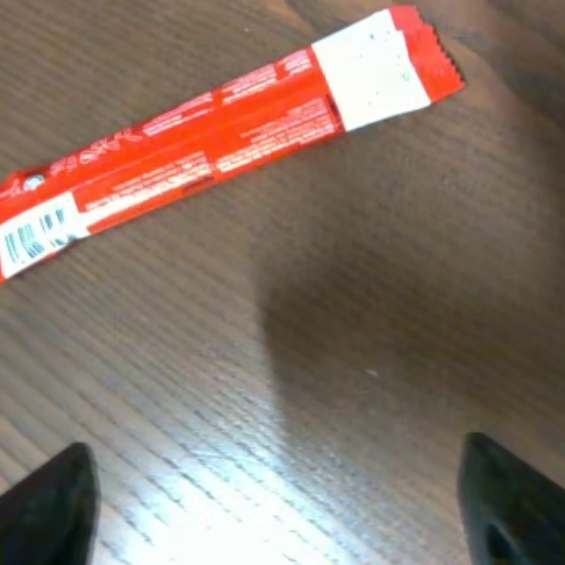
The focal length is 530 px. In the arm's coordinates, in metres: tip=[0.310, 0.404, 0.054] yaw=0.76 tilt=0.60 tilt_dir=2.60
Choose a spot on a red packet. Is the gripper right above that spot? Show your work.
Red packet: at (374, 72)
Where the gripper would land: (307, 443)
Error right in the picture ≈ 0.021 m
Error up in the picture ≈ 0.107 m
Picture right, in the arm's axes = (cos(yaw), sin(yaw)) = (cos(0.76), sin(0.76)) = (0.725, 0.689)
Picture up, in the arm's axes = (-sin(yaw), cos(yaw)) = (-0.689, 0.725)
Move = error right × picture right + error up × picture up = 0.021 × (0.725, 0.689) + 0.107 × (-0.689, 0.725) = (-0.058, 0.092) m
New position = tip + move = (0.310, 0.404) + (-0.058, 0.092) = (0.252, 0.496) m
Length of the move = √((-0.058)² + 0.092²) = 0.109 m
Lined up (within 0.02 m)? 0.109 ≥ 0.02, so no
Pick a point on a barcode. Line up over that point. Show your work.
Barcode: at (35, 235)
Where the gripper would land: (307, 443)
Error right in the picture ≈ -0.084 m
Error up in the picture ≈ 0.063 m
Picture right, in the arm's axes = (cos(yaw), sin(yaw)) = (cos(0.76), sin(0.76)) = (0.725, 0.689)
Picture up, in the arm's axes = (-sin(yaw), cos(yaw)) = (-0.689, 0.725)
Move = error right × picture right + error up × picture up = -0.084 × (0.725, 0.689) + 0.063 × (-0.689, 0.725) = (-0.104, -0.012) m
New position = tip + move = (0.310, 0.404) + (-0.104, -0.012) = (0.206, 0.392) m
Length of the move = √((-0.104)² + (-0.012)²) = 0.105 m
Lined up before the move (within 0.02 m)? 0.105 ≥ 0.02, so no
